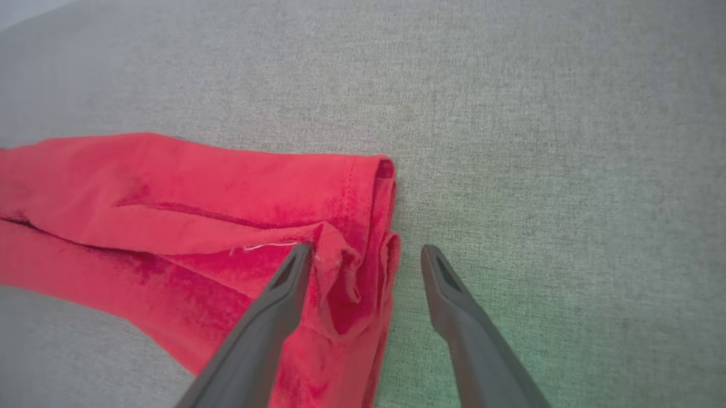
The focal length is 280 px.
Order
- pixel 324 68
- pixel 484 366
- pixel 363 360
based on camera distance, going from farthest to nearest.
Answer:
pixel 324 68, pixel 363 360, pixel 484 366

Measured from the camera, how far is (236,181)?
0.14 metres

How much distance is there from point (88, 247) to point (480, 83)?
0.23 metres

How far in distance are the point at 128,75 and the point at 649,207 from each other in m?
0.35

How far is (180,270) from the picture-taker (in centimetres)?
13.7

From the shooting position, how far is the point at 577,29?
151 millimetres

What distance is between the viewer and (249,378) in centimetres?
5.8

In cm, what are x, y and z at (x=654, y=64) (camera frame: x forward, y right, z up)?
(13.4, 15.0, 7.2)

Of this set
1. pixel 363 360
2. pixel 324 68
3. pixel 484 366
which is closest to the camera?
pixel 484 366

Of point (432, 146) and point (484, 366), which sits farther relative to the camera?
point (432, 146)

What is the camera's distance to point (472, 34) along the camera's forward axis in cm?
16.3

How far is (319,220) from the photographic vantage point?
0.394 ft

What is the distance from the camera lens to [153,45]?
0.23m

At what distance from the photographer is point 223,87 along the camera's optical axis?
19.2 centimetres

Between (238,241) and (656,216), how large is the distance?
0.18 metres

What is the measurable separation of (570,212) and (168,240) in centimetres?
18.6

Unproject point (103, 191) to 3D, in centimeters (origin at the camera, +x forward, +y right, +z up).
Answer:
(15.6, -14.9, 0.7)

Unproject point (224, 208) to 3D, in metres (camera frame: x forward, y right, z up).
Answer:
(0.138, -0.068, -0.002)

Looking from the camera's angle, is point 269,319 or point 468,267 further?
point 468,267

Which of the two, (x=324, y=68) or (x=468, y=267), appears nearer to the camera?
(x=468, y=267)

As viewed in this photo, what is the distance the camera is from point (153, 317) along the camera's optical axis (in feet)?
0.43

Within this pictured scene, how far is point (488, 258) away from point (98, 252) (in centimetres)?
20.1

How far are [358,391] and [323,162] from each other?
98mm
